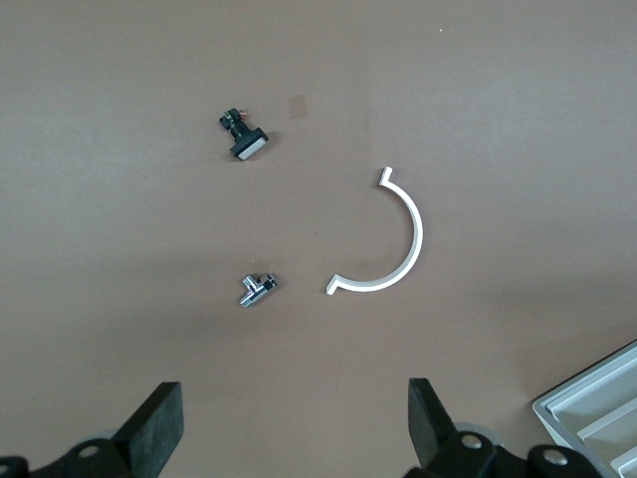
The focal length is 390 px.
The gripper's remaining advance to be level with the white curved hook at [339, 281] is 0.383 metres.
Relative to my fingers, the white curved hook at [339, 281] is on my right.
